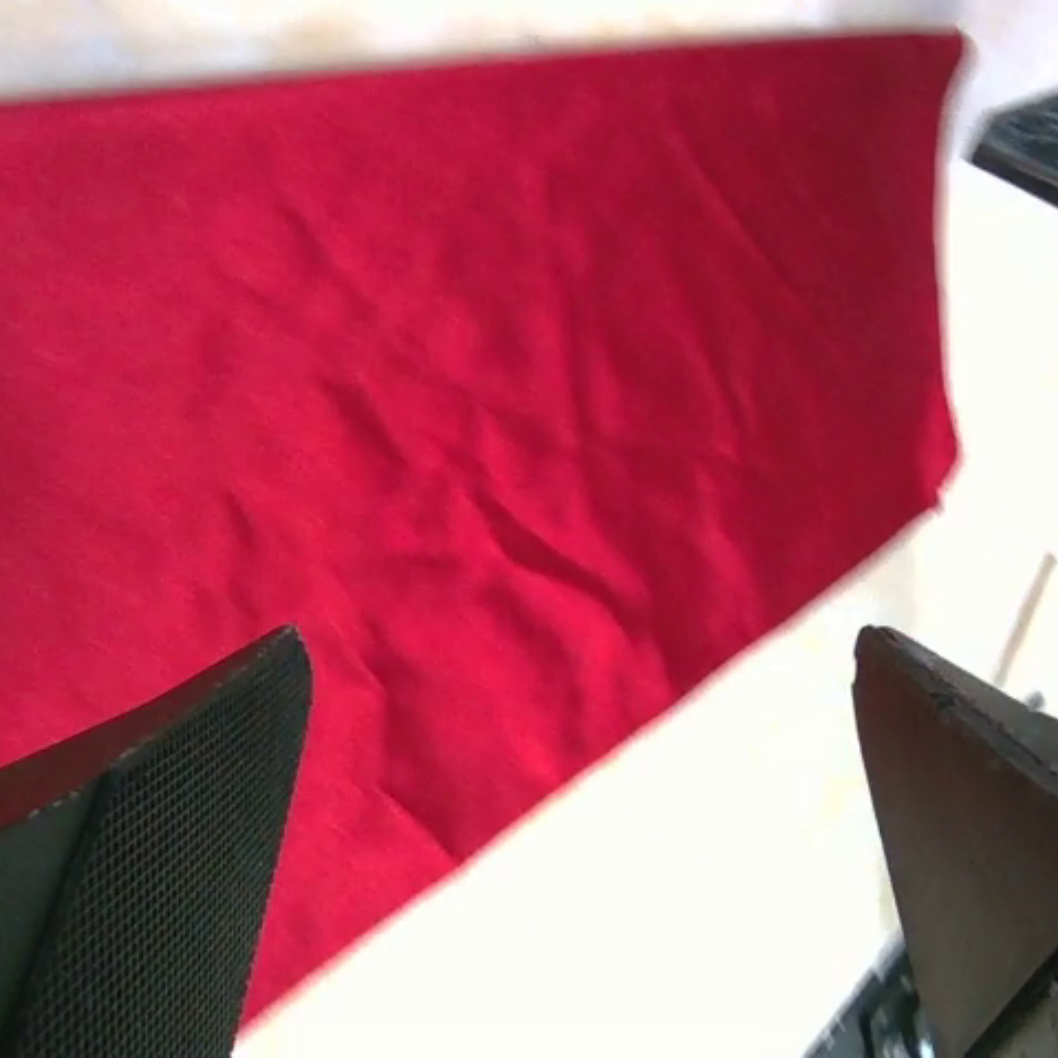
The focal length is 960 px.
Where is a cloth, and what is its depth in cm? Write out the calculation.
Pixel: (426, 362)
Edge pixels: (279, 81), (344, 947)
Apparent size = sqrt((344 - 279)^2 + (947 - 81)^2) = 868 px
True size ≈ 23.8 cm
Depth = focal length * true size / apparent size = 960 * 23.8 / 868 = 26.3 cm
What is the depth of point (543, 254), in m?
0.293
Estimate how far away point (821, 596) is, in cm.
43.8
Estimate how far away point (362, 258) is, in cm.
25.1
